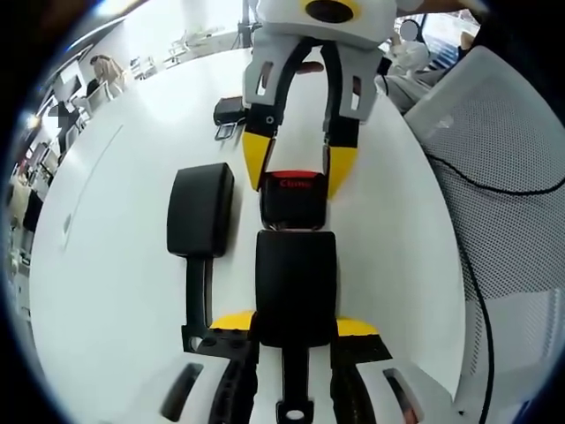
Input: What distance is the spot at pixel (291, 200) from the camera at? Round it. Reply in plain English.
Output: Estimated at 13 centimetres.
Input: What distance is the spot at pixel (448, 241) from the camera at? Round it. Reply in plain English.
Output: Estimated at 15 centimetres.
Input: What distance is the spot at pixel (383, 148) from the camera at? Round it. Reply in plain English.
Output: Estimated at 20 centimetres.
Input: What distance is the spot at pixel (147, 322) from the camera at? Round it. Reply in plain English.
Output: Estimated at 11 centimetres.
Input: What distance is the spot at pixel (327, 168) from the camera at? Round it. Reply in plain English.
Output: Estimated at 14 centimetres.
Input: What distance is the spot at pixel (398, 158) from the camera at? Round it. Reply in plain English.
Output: Estimated at 19 centimetres.
